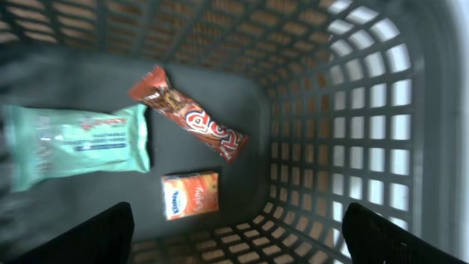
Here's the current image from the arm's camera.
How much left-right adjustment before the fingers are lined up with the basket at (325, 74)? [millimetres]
Right 108 mm.

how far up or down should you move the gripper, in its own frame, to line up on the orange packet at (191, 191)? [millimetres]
Down 134 mm.

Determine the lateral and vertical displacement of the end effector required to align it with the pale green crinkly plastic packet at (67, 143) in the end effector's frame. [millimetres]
Left 178 mm / down 48 mm.

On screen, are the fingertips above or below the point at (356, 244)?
Above.

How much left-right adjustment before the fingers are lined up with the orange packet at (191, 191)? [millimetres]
Left 58 mm.

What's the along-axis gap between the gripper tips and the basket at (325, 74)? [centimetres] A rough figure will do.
22 cm.

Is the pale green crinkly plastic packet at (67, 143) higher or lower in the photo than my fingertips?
Higher.

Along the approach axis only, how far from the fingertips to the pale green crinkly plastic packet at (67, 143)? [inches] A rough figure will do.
6 in.

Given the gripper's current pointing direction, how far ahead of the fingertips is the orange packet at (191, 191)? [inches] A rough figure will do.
7 in.

